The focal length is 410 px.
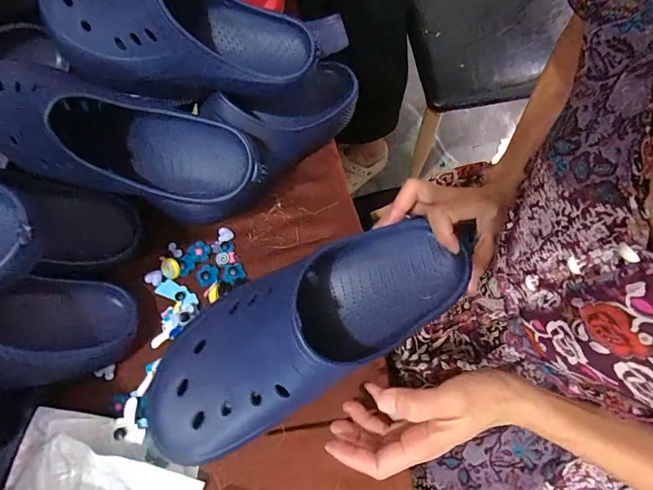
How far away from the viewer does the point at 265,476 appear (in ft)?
1.358

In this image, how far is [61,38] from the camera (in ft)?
1.332

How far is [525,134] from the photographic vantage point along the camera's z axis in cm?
41.8

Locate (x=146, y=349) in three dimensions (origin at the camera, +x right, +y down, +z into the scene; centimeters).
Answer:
(-19.9, 11.4, 46.6)

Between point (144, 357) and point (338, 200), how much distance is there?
0.924 feet

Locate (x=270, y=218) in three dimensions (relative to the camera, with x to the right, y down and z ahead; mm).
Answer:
(-68, -33, 499)

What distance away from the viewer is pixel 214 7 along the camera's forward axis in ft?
1.388

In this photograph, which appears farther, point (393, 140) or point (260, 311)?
point (393, 140)

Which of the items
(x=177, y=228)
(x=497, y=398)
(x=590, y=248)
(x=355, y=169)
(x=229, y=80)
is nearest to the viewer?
(x=590, y=248)

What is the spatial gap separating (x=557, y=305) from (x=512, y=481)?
0.845 ft

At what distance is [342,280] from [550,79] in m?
0.301

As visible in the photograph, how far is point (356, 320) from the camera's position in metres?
0.380

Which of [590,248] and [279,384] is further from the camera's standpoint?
[279,384]

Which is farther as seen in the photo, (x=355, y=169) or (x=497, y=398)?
(x=355, y=169)

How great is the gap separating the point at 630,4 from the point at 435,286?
0.800 ft

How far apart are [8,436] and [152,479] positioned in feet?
0.464

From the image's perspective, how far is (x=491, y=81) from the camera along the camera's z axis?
77.3 centimetres

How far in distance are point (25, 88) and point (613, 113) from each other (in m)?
0.503

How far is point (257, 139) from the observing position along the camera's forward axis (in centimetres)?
46.1

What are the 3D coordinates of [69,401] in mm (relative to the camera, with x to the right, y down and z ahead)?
(-261, 157, 432)

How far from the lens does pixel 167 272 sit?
0.481m

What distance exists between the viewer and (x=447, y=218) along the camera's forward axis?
14.00 inches

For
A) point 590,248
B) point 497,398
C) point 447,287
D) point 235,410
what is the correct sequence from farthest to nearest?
point 447,287, point 235,410, point 497,398, point 590,248
